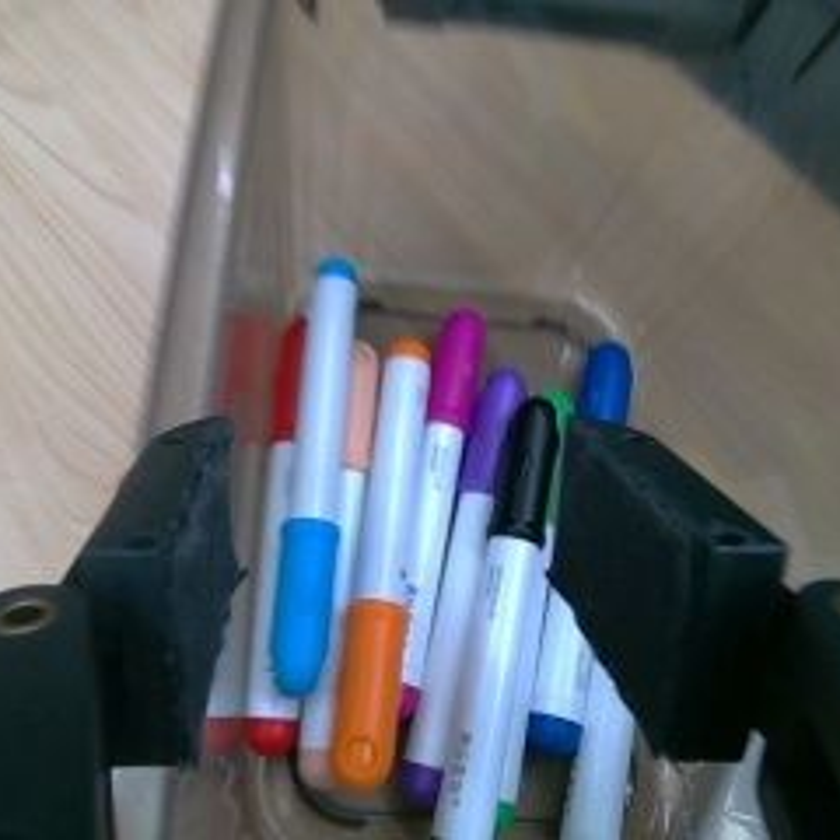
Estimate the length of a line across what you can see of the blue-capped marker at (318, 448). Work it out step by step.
Actual size: about 13.2 cm
Edge pixels: (294, 695), (338, 260)
Size in the image = sqrt((338 - 294)^2 + (695 - 260)^2) = 437 px
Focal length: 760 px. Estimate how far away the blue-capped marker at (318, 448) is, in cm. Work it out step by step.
Depth = focal length * actual size / size in the image = 760 * 13.2 / 437 = 23.0 cm
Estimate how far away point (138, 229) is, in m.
0.28
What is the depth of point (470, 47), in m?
0.20
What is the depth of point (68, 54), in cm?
31.4
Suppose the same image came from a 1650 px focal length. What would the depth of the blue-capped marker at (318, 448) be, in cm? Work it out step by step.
Depth = focal length * actual size / size in the image = 1650 * 13.2 / 437 = 49.8 cm
